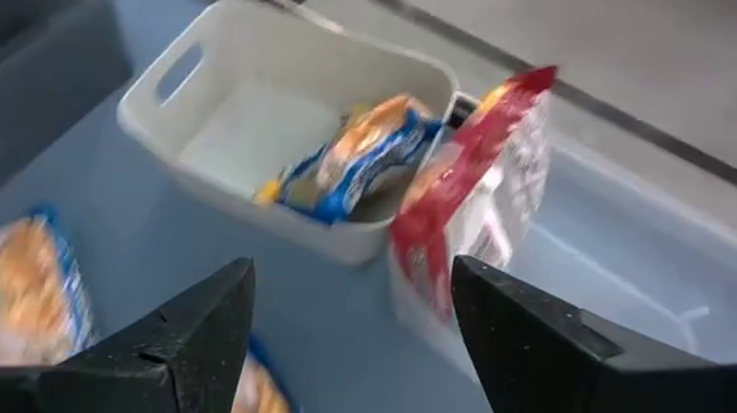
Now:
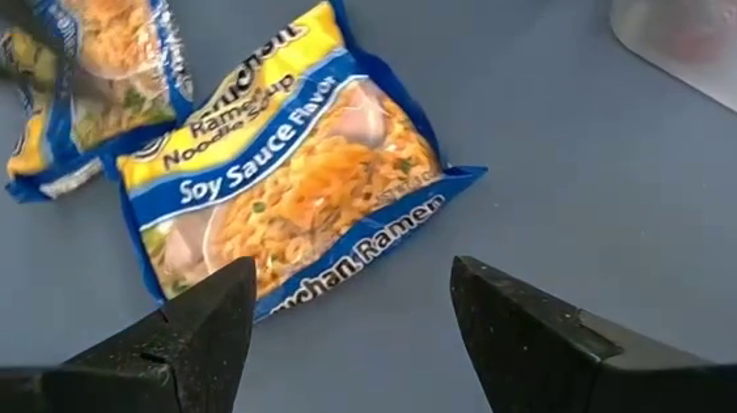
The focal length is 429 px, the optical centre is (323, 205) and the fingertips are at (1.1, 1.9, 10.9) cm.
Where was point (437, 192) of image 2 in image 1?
out of view
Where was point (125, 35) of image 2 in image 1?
[39, 305]
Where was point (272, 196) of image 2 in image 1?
out of view
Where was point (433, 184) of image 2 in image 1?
out of view
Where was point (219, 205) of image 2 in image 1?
out of view
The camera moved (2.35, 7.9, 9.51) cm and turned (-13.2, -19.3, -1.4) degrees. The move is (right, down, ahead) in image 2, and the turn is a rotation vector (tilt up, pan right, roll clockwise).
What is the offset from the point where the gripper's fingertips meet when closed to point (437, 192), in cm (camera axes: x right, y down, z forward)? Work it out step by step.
Match in image 1: out of view, so can't triangulate
Estimated depth ≈ 15.2 cm
Right of the camera = (x - centre x) · depth / focal length = (437 - 323) · 15.2 / 429 = 4.0 cm
Down from the camera = (y - centre y) · depth / focal length = (192 - 205) · 15.2 / 429 = -0.5 cm
From the fingertips = (right, down, depth) - fingertips = (4.0, -0.5, 15.2) - (1.1, 1.9, 10.9) = (2.9, -2.4, 4.3) cm
Is that point where the fingertips would close? no
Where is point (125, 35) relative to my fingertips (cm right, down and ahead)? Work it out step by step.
Match in image 1: (39, 305)
Lens distortion: small
Corrected for the turn = (39, 305) rotated by (13.2, 19.3, 1.4) degrees = (218, 193)
Parallax in y = 193 - 35 = 158 px
Pixels from centre = 193 - 205 = -12 px
Depth = (focal length · move down - pixels from centre · move ahead) / parallax = (429 · 7.9 - (-12) · 9.51) / 158 = (3389.1 - (-114.12)) / 158 = 3503.22 / 158 = 22.2 cm
Right of the camera ≈ -10.4 cm
Down from the camera ≈ -8.9 cm
From the fingertips = (right, down, depth) - fingertips = (-10.4, -8.9, 22.2) - (1.1, 1.9, 10.9) = (-11.5, -10.8, 11.3) cm
Is that point where the fingertips would close? no
